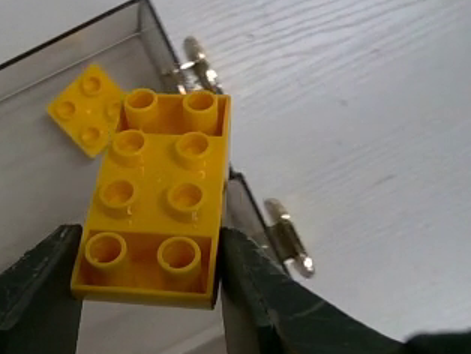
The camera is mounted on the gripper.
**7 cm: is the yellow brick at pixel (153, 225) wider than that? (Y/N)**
N

